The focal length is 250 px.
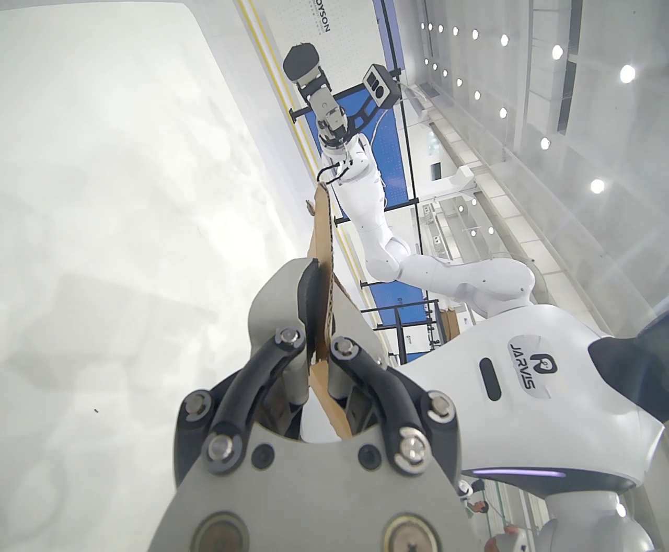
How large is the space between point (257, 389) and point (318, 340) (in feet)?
0.156

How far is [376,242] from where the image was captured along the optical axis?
63.7 centimetres

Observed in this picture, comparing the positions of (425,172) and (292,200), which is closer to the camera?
(292,200)

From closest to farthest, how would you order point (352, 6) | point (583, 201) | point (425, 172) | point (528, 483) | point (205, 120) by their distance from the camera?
point (528, 483)
point (205, 120)
point (352, 6)
point (583, 201)
point (425, 172)

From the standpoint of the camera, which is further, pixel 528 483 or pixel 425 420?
pixel 528 483

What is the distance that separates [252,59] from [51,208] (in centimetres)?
272.2

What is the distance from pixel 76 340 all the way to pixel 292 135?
3.101 meters

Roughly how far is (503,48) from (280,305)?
20.972ft

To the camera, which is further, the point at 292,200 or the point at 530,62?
the point at 530,62

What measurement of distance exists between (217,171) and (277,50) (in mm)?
2828

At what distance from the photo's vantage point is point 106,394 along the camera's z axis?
0.760 feet

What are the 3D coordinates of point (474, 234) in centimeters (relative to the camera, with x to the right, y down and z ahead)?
(340.2, -100.8, 539.1)

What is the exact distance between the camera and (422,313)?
3.157 m

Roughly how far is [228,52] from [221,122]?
74.71 inches

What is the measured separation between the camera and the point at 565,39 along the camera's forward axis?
2848 millimetres

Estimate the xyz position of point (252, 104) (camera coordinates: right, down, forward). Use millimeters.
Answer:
(-540, -1426, 1969)

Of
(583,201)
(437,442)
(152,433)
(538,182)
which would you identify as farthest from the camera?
(538,182)

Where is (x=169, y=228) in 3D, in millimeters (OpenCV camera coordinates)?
(-207, -73, 339)

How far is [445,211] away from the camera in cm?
587.4

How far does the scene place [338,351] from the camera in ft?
0.288

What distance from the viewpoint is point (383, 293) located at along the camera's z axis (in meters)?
4.017

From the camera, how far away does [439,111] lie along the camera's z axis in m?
6.034

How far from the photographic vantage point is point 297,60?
387 mm
